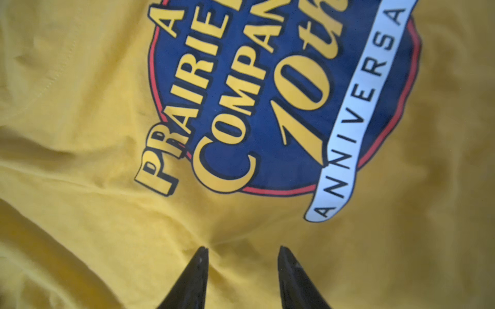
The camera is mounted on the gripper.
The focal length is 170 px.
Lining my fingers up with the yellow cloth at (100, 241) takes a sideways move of 9.7 centimetres left.
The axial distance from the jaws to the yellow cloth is 2.3 centimetres.
